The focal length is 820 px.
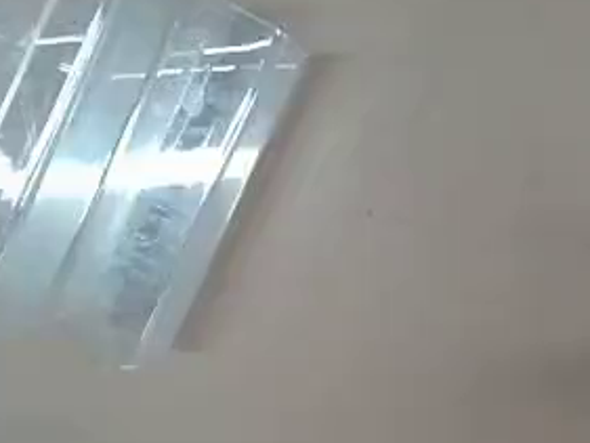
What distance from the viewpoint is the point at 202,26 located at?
1.943ft

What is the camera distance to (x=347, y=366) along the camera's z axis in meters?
0.59

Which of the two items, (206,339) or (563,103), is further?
(206,339)

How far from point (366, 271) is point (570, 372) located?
0.539 feet

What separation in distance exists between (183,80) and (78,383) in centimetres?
23.3

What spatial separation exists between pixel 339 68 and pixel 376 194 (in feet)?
0.30

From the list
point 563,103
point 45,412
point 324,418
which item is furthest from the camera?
point 45,412

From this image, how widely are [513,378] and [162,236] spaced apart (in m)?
0.27

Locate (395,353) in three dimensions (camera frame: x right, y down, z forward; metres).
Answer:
(0.073, 0.096, 0.583)

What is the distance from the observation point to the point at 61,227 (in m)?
0.61

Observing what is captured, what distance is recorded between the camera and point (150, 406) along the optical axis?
61.9 cm

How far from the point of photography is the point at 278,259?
1.959 feet

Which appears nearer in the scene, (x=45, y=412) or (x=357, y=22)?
(x=357, y=22)

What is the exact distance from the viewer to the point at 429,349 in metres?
0.58

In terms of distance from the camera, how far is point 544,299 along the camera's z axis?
561 mm

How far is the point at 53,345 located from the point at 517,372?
0.34 metres

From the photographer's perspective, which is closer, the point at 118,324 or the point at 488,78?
the point at 488,78

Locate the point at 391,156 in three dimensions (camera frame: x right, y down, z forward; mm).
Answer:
(69, -45, 580)

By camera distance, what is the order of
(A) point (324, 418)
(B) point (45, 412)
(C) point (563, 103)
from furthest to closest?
(B) point (45, 412)
(A) point (324, 418)
(C) point (563, 103)

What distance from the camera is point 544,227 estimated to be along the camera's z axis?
0.56 meters

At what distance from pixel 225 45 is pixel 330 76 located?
0.07 m

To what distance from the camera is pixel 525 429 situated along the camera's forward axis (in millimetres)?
565

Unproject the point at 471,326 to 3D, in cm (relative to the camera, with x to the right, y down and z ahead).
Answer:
(12.6, 7.5, 57.2)
